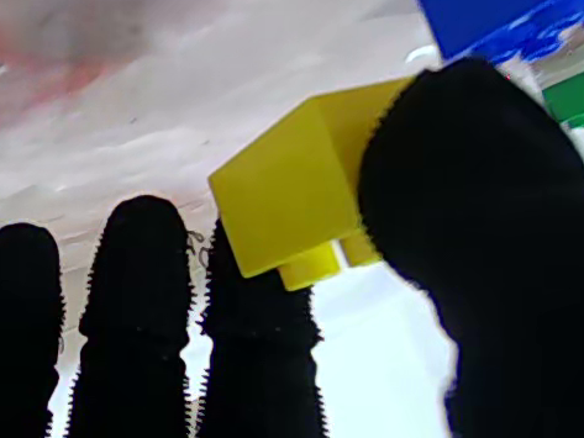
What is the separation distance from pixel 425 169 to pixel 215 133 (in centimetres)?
17.3

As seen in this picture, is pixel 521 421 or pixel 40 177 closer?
pixel 521 421

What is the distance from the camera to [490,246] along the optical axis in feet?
0.244

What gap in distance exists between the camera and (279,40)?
0.180m

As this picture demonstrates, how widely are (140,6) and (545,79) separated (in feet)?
0.931

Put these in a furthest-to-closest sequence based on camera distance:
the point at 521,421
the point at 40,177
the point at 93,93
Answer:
the point at 40,177 → the point at 93,93 → the point at 521,421

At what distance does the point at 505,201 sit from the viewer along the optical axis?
7.7cm

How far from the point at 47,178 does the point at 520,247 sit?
0.189 metres

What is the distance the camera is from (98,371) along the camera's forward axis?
11.4 centimetres

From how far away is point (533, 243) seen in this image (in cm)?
7.2

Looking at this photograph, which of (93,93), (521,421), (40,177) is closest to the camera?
(521,421)

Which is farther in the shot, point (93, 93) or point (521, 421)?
point (93, 93)

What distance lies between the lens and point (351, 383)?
62.6cm

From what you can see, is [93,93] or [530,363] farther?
[93,93]

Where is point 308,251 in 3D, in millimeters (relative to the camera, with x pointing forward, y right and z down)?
(114, 2, 5)

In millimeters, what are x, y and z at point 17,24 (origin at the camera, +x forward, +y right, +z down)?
(118, -50, -37)

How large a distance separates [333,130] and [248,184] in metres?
0.019

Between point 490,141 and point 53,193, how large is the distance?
20.1cm

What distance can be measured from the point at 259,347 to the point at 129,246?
0.030 meters

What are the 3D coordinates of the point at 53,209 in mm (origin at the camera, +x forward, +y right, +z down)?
(273, -99, -5)

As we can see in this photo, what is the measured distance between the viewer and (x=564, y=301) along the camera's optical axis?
6.8 cm

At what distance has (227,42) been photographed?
168mm

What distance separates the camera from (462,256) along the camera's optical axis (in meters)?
0.076
